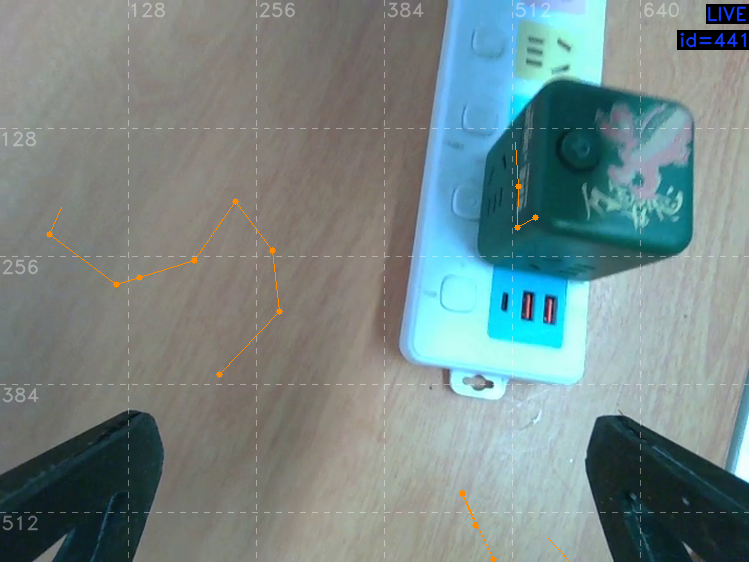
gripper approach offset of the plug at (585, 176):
7.6 centimetres
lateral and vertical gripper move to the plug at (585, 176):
6.7 centimetres to the right and 3.7 centimetres up
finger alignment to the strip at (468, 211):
4.1 centimetres to the right and 1.0 centimetres up
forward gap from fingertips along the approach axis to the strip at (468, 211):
12.5 centimetres
